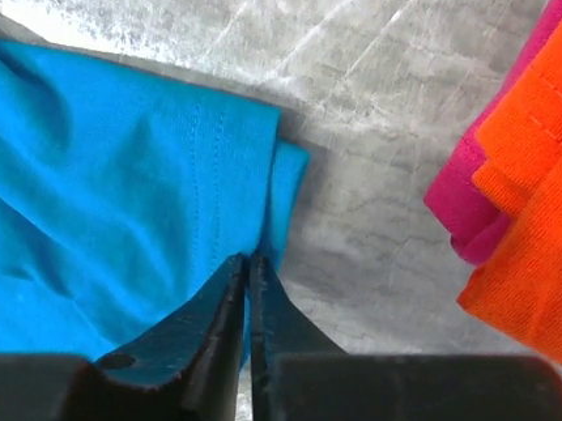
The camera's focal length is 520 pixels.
Given the point at x=89, y=32 and the point at x=546, y=89, return the one farther from the camera. Answer in a sentence. The point at x=89, y=32 is the more distant one.
How far would I have to move to get from the point at x=328, y=106 to the point at x=89, y=32 in a straight line? Tell me briefly. Roughly 69 mm.
Estimate the distance between the camera and the point at x=328, y=106. Tell me briefly. Depth: 133 mm.
How far from the camera would you say the point at x=375, y=221 is? Tell me briefly. 144 mm.
how far away is the point at x=371, y=101 from the point at x=375, y=221
Answer in a sentence. I get 34 mm.
i need the depth for the point at x=371, y=101
Tell me briefly. 130 mm.
